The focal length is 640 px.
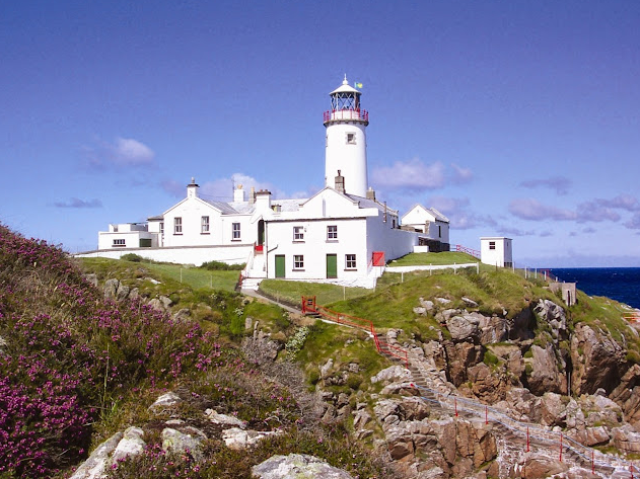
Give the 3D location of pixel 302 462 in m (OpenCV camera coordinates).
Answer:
(-0.21, 2.68, 7.69)

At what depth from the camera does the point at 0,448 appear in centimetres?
741

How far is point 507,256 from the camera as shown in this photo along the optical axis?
52.8m

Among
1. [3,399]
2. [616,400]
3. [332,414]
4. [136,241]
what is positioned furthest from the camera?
[136,241]

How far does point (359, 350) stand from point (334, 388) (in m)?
2.34

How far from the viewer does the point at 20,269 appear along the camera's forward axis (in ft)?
39.0

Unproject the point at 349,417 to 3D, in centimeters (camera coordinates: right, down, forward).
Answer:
(115, 699, 2514)

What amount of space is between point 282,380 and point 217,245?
37107 millimetres

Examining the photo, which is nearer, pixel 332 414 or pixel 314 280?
pixel 332 414

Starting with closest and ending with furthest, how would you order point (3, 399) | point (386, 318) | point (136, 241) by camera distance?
point (3, 399), point (386, 318), point (136, 241)

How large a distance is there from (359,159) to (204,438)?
169 ft

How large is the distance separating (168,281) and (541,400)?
68.6 feet

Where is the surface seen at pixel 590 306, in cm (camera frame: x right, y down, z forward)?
(1912, 473, 4586)

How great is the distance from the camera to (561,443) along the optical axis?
2495 cm

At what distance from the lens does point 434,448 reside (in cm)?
2437

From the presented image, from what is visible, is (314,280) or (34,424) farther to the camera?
(314,280)

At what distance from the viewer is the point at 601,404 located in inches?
1390

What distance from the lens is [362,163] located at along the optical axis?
5865cm

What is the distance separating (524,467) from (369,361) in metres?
7.48

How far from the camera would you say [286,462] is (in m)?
7.65

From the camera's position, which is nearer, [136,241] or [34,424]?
[34,424]

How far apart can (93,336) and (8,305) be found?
55.4 inches

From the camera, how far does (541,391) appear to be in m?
34.3
